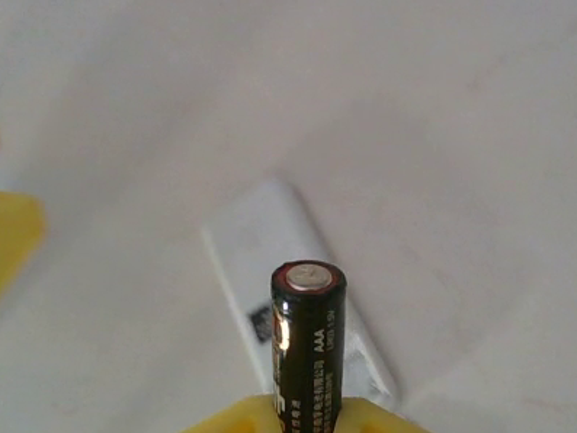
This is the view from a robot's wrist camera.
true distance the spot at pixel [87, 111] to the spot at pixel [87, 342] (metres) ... 0.17
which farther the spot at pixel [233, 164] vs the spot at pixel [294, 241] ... spot at pixel [233, 164]
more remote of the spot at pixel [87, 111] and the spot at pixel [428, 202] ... spot at pixel [87, 111]
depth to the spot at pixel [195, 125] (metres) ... 0.36
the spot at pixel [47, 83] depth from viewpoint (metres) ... 0.44
